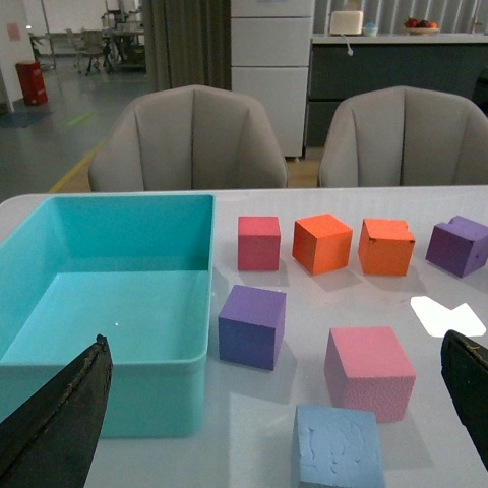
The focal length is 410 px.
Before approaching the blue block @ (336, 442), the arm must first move 67 millimetres to the right and 189 millimetres down.
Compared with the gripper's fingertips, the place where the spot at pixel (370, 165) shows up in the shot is higher.
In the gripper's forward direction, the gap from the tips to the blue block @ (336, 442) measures 100 millimetres.
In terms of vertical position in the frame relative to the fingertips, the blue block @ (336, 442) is further down.
